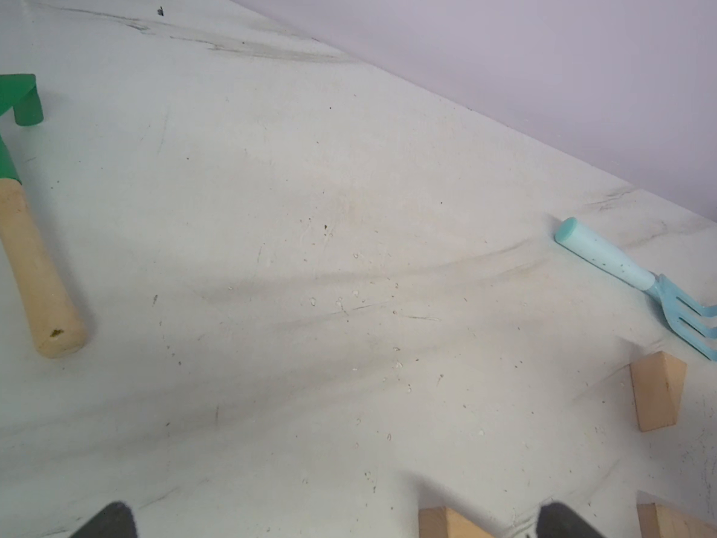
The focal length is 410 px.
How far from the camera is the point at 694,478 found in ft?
1.074

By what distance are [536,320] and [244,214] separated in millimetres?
248

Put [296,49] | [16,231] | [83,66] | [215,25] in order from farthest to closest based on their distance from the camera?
[296,49]
[215,25]
[83,66]
[16,231]

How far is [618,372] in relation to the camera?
13.97 inches

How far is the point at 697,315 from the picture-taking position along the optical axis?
44.1 cm

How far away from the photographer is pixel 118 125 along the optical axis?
28.4 cm

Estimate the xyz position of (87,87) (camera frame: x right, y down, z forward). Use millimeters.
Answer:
(-194, -121, 290)

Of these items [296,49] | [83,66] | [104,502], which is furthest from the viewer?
[296,49]

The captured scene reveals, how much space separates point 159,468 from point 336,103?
1.037ft

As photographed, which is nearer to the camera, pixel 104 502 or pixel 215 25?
pixel 104 502

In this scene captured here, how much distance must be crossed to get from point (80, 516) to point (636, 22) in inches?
22.69

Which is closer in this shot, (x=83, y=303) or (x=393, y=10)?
(x=83, y=303)

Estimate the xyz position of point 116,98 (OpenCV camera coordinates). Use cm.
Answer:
(-17.6, -11.5, 29.5)

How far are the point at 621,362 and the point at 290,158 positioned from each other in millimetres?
328

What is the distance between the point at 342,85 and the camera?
407mm

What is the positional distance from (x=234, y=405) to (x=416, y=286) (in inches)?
6.25

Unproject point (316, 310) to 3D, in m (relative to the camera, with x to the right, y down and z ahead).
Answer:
(-0.029, 0.027, 0.271)

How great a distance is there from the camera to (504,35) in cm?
44.2

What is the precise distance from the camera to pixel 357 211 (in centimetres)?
33.0

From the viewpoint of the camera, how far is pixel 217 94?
1.103 ft

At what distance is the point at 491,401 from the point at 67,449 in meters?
0.255

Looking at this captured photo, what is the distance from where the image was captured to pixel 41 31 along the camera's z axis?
29.9 centimetres

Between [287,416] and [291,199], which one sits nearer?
[287,416]
